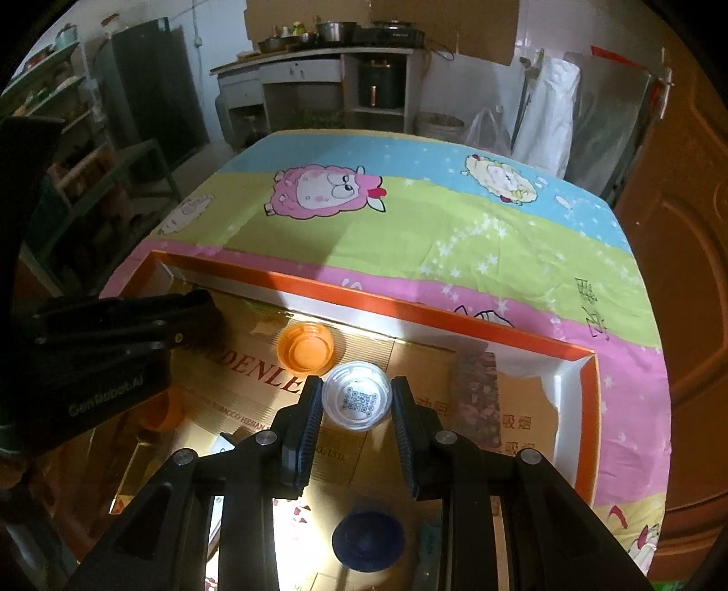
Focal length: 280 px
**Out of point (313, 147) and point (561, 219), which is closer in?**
point (561, 219)

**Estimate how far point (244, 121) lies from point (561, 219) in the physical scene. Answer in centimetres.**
192.5

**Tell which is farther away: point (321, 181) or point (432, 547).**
point (321, 181)

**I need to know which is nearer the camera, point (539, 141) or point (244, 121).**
point (539, 141)

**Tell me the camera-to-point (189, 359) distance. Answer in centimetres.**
15.1

